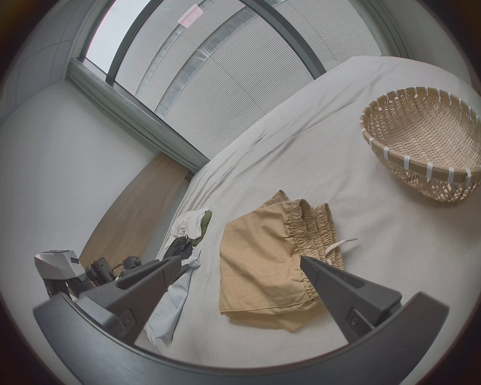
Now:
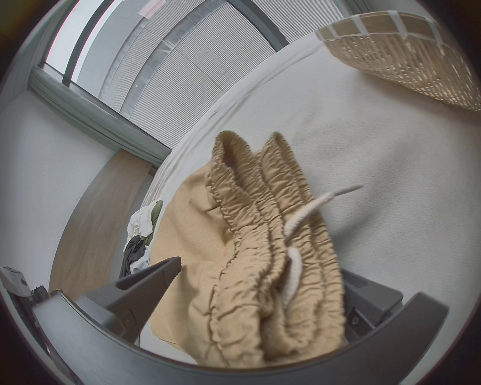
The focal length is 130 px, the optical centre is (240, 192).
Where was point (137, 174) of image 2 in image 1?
[176, 177]
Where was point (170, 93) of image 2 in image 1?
[213, 108]
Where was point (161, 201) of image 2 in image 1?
[209, 212]
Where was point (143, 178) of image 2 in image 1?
[180, 182]
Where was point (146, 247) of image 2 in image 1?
[193, 247]
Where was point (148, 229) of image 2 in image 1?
[197, 233]
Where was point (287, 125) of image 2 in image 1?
[328, 186]
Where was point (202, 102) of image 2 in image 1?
[242, 120]
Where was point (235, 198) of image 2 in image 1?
[304, 236]
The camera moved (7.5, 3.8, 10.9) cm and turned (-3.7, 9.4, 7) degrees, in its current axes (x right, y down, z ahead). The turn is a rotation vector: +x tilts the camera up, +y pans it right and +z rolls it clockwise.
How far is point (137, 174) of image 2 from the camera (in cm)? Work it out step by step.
In image 1: (176, 177)
Lens distortion: too large to triangulate
Depth ≈ 103.0 cm
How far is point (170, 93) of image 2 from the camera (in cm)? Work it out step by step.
In image 1: (213, 108)
Lens distortion: too large to triangulate
Depth ≈ 85.0 cm
